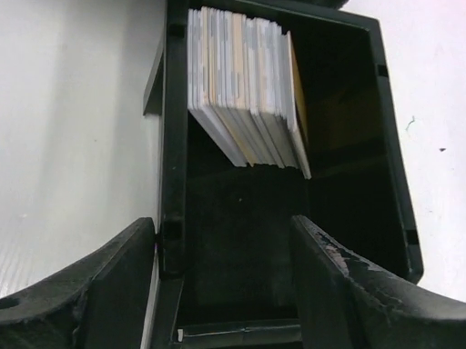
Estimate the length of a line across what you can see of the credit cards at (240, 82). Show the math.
Real size ~ 8.6 cm
Opposite edges: (230, 12), (252, 165)
Size in the image = sqrt((252 - 230)**2 + (165 - 12)**2) = 155 px
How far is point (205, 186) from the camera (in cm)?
23.8
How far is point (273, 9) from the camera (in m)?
0.20
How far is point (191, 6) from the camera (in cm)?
19.4
